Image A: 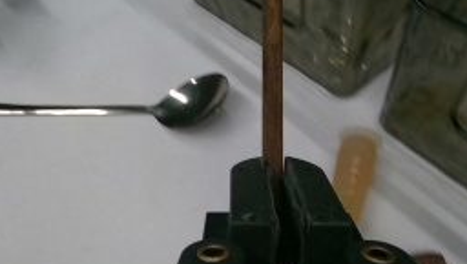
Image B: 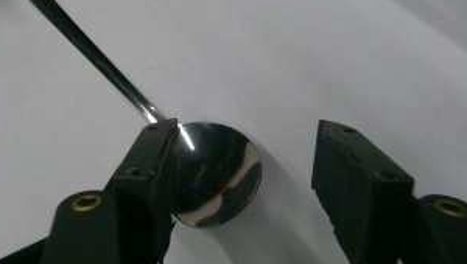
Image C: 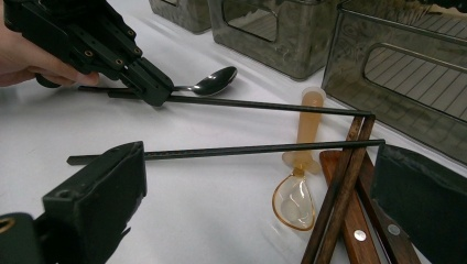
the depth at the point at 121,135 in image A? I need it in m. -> 0.233 meters
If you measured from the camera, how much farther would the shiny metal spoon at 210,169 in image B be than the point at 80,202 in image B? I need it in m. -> 0.045 meters
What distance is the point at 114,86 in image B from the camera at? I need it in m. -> 0.151 meters
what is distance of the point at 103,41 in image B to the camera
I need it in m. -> 0.164 meters
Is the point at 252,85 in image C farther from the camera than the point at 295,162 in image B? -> yes
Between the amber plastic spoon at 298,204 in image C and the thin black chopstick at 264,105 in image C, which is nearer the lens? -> the amber plastic spoon
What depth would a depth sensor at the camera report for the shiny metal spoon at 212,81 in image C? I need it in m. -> 0.236 meters
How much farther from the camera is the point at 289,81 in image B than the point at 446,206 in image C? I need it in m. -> 0.079 meters
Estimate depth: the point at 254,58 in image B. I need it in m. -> 0.147 meters
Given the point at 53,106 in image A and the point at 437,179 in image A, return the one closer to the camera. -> the point at 437,179 in image A
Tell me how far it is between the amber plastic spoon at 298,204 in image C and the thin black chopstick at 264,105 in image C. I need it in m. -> 0.088 meters
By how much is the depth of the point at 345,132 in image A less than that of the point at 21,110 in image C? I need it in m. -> 0.048 meters
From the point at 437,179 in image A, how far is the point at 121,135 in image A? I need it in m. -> 0.171 meters
